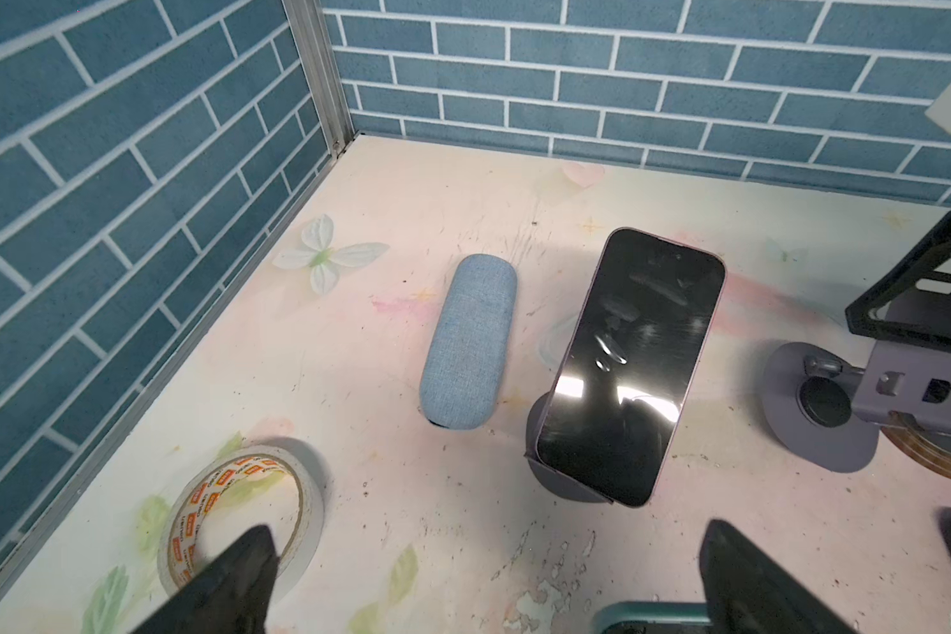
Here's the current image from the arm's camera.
[request] Would the purple-edged phone have to shift to the right or to the left to be centred horizontally in the shot?
[reply] Left
[request] gripper needs to line up with the tape roll — move left or right?
[reply] Left
[request] For the blue fabric case @ (471, 342) to reach the tape roll, which vertical direction in the image does it need to move?
[reply] Down
[request] To bring the purple-edged phone to the blue fabric case @ (471, 342), is the motion to the right or to the left in the image?
[reply] Left
[request] To get the purple-edged phone to the tape roll, which way does it have to go in the frame: down or up?
[reply] Down
